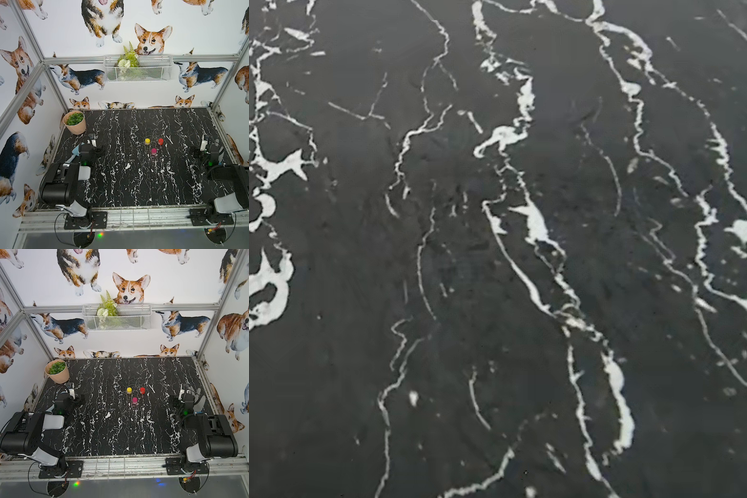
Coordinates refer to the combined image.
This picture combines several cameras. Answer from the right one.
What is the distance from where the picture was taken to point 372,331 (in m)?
0.190

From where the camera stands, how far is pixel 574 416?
0.188 m

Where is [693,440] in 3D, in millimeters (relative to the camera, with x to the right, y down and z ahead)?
(45, 46, 192)

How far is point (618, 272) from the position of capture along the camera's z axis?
0.718ft

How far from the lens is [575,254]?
220 mm

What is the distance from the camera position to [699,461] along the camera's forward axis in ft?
0.620

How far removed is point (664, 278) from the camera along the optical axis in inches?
8.69

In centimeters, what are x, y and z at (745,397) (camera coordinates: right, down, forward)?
(6.0, 3.7, 20.2)

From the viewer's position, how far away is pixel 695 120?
0.265 metres

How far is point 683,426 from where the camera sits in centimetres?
19.4

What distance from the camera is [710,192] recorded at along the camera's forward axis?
9.67 inches

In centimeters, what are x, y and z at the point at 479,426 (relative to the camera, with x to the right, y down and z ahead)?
(-0.7, 4.5, 18.0)
